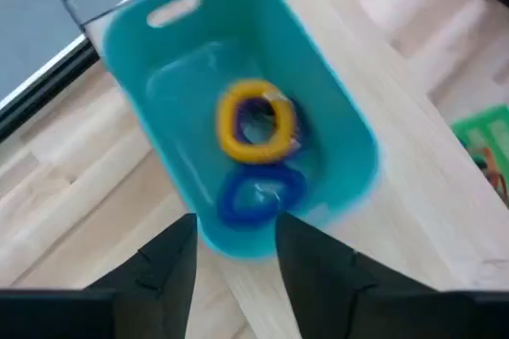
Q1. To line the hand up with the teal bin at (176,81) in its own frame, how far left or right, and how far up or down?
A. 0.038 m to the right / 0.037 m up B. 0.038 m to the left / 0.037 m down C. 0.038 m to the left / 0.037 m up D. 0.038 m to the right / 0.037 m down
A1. C. 0.038 m to the left / 0.037 m up

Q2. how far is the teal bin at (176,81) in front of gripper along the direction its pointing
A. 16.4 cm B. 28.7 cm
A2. A. 16.4 cm

